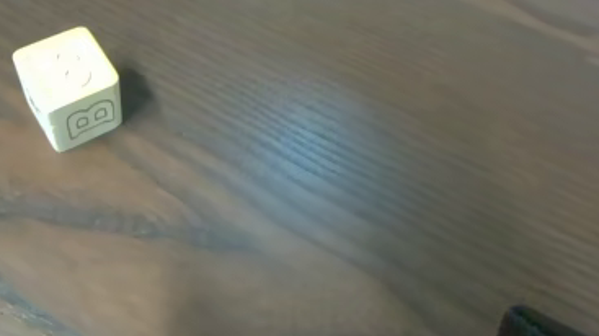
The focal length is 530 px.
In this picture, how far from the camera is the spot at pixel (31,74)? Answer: 176mm
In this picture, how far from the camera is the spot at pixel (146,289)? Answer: 182mm
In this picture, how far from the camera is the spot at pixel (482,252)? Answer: 224mm
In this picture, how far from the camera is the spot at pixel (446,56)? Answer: 271mm
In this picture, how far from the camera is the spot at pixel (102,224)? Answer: 188mm
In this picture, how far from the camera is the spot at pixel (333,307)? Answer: 197mm
